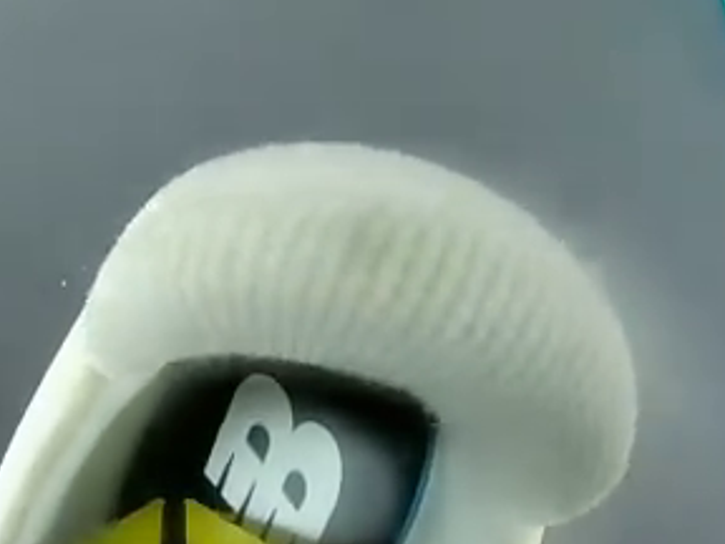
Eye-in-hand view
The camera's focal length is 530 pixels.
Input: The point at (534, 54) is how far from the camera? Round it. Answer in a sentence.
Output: The z-distance from the camera to the point at (534, 54) is 7 in.
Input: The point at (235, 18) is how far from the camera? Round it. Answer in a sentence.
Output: The z-distance from the camera to the point at (235, 18) is 6 in.
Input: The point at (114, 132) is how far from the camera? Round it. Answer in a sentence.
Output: The z-distance from the camera to the point at (114, 132) is 5 in.
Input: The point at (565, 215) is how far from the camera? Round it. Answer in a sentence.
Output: The z-distance from the camera to the point at (565, 215) is 7 in.
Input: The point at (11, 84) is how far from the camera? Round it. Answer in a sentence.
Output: The z-distance from the camera to the point at (11, 84) is 5 in.
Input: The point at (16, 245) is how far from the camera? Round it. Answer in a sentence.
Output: The z-distance from the camera to the point at (16, 245) is 5 in.
